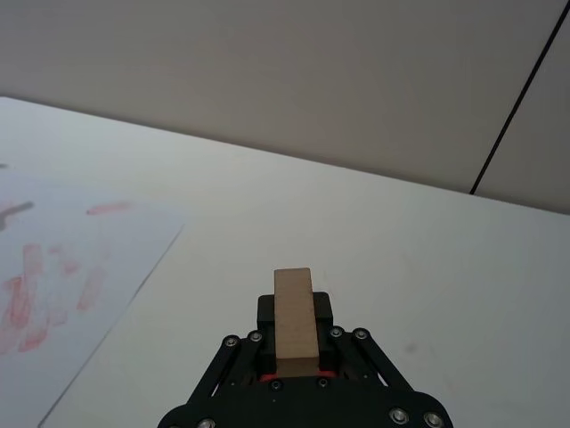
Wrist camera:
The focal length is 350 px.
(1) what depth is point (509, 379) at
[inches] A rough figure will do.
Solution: Roughly 10 inches.
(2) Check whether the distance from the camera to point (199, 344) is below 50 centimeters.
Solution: Yes.
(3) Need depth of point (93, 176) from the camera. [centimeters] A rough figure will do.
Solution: Roughly 39 centimeters.
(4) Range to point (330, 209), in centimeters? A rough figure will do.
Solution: Roughly 37 centimeters.
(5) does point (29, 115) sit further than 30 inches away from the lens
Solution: No.
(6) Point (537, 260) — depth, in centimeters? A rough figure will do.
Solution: Roughly 33 centimeters.
